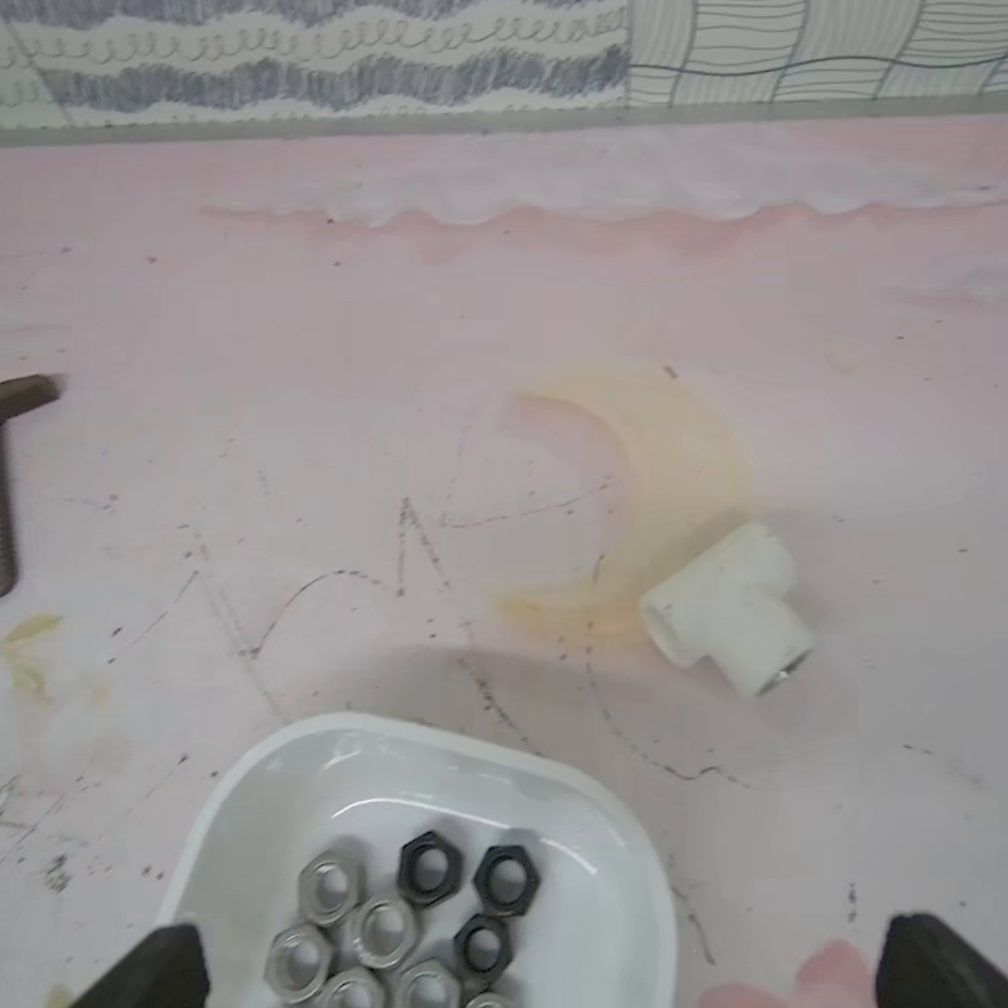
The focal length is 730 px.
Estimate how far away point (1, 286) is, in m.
0.504
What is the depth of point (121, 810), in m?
0.345
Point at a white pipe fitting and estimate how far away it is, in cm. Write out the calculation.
Pixel: (730, 607)
Edge pixels: (674, 665), (796, 578)
Apparent size = √((796 − 674)² + (665 − 578)²) = 150 px
Actual size ≈ 6.9 cm
Depth = focal length × actual size / apparent size = 730 × 6.9 / 150 = 33.6 cm
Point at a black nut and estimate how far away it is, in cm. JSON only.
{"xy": [505, 879], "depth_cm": 29.6}
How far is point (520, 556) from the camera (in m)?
0.393
